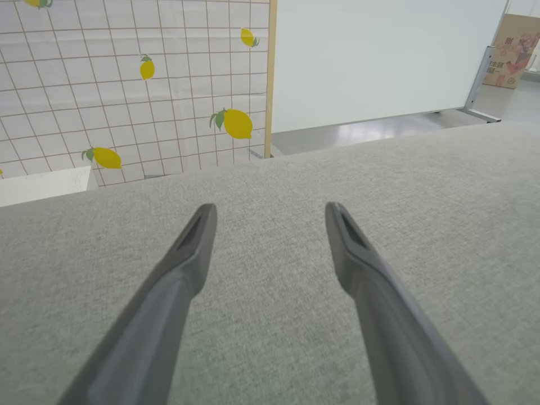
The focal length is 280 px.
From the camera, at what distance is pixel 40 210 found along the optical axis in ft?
0.597

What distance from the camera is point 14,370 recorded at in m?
0.096

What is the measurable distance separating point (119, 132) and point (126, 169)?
9.9 cm

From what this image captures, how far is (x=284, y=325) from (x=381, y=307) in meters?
0.060

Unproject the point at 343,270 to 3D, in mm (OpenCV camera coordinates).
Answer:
(22, 21, 85)

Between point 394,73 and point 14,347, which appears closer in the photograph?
point 14,347

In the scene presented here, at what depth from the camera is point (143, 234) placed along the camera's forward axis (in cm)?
16.1

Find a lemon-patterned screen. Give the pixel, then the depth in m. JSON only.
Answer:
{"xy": [70, 84], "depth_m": 0.527}

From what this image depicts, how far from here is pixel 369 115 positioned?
112.0 cm

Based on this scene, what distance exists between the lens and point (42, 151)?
0.575m

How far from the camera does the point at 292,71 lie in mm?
875

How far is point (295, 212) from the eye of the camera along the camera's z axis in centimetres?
18.4

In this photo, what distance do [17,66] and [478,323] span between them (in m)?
0.742

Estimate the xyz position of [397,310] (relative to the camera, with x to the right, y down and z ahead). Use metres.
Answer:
(0.030, 0.025, 0.065)

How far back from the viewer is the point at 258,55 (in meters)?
0.652

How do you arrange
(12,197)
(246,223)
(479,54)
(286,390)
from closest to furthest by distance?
(286,390)
(246,223)
(12,197)
(479,54)

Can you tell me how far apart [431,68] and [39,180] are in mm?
1397
